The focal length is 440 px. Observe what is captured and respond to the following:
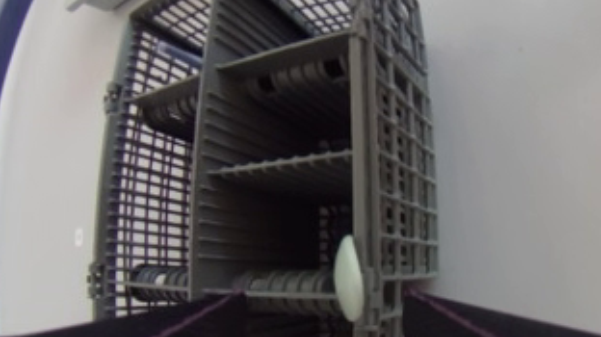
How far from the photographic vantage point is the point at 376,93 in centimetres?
15.6

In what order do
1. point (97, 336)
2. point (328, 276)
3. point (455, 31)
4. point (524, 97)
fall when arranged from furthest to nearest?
point (455, 31), point (524, 97), point (328, 276), point (97, 336)

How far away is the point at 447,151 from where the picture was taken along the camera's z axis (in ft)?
0.803

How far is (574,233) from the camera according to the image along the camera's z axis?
19.7 cm

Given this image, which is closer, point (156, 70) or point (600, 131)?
point (600, 131)

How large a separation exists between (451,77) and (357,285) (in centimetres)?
17.4

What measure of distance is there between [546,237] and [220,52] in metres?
0.192

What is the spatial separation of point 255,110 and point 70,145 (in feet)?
1.182

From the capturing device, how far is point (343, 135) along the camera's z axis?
0.875ft

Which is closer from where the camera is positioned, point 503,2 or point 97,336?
point 97,336

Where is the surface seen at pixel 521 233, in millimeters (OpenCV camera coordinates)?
(119, 35, 213)

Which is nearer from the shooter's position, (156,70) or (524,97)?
(524,97)

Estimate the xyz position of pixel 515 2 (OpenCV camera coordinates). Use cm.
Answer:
(13.4, -10.7, 23.9)

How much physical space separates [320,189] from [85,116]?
37.1 centimetres

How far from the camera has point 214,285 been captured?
17.7cm

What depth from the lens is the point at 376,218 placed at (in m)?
0.141

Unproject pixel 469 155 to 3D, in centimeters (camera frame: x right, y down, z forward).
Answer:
(9.7, -0.8, 23.8)

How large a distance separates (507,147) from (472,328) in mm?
184

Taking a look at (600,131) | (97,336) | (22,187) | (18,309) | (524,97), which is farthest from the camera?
(22,187)

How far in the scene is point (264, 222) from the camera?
0.213 meters

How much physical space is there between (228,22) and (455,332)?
17.9 centimetres

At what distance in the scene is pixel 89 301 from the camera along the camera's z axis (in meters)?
0.396

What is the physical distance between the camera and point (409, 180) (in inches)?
6.88
